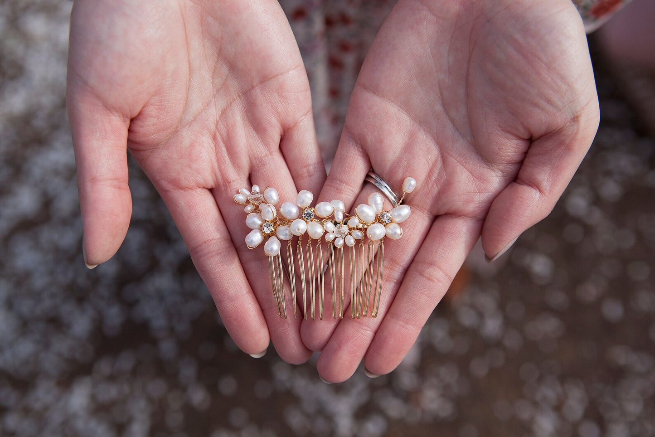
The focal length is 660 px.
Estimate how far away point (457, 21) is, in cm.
26.1
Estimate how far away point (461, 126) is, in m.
0.262
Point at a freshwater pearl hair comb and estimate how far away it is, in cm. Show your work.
Position in the image: (337, 241)
Opposite edges: (245, 237), (383, 253)
Size in the image = sqrt((383 - 245)**2 + (253 - 237)**2) = 139 px
True size ~ 5.3 cm
Depth = focal length * true size / size in the image = 660 * 5.3 / 139 = 25.2 cm
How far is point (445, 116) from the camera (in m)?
0.264
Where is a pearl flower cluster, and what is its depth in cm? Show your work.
Position in the image: (317, 219)
Opposite edges: (245, 219), (408, 216)
Size in the image = sqrt((408 - 245)**2 + (219 - 216)**2) = 163 px
True size ~ 6.3 cm
Depth = focal length * true size / size in the image = 660 * 6.3 / 163 = 25.5 cm
